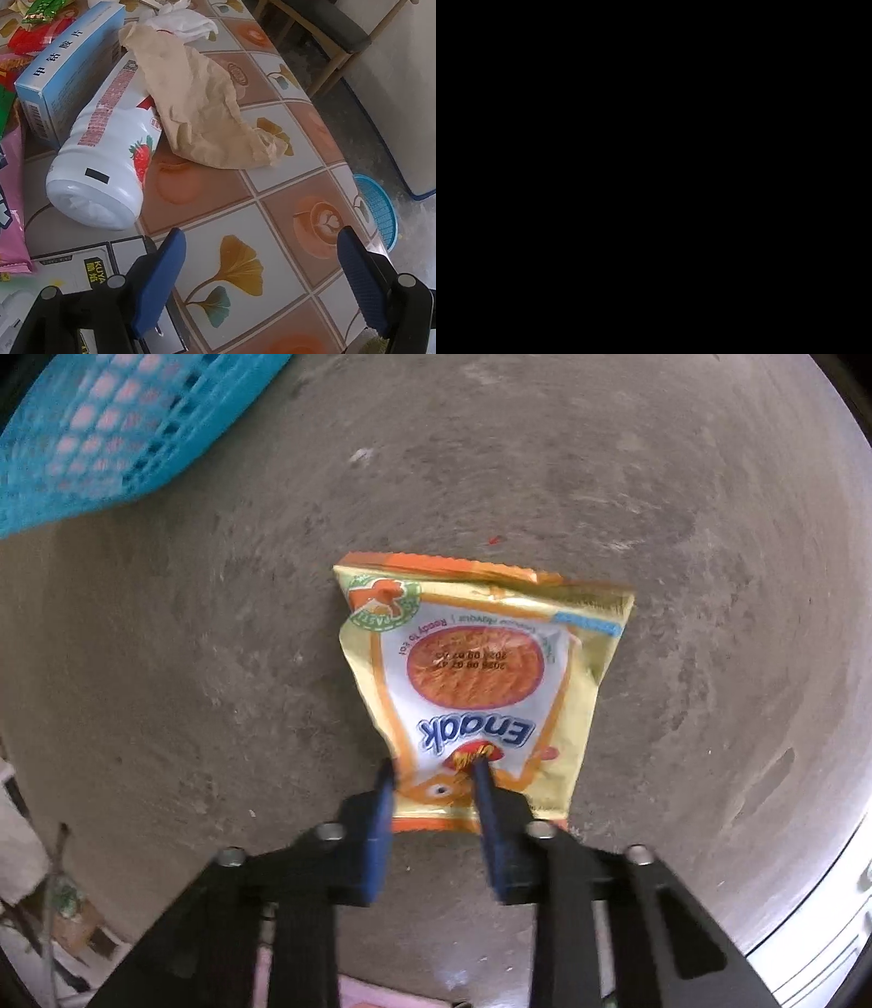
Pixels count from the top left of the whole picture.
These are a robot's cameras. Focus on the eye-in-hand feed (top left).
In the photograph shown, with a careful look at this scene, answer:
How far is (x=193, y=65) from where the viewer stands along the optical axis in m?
0.253

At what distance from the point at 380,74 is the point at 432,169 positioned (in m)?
0.572

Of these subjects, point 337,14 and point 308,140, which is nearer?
point 308,140

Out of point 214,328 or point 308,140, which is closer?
point 214,328

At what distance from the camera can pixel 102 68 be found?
0.679 feet

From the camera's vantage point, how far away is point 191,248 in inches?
7.23

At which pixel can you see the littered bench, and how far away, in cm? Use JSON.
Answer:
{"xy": [303, 161], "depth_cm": 25.4}

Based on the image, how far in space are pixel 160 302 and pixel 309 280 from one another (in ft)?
0.498

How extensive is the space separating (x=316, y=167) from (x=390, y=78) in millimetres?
1184

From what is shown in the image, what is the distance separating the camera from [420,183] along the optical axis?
97.8 cm

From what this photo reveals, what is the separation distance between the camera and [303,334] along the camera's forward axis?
16.8cm

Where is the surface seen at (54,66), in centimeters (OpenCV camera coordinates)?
(-11.8, -7.2, 13.7)

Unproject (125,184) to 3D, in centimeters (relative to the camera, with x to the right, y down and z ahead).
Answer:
(-5.1, 0.4, 13.4)

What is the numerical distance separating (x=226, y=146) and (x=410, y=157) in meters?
1.225

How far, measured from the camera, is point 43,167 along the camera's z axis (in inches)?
6.87

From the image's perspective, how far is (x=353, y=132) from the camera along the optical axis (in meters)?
1.092

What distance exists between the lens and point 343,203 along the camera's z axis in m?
0.243

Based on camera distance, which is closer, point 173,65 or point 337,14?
point 173,65
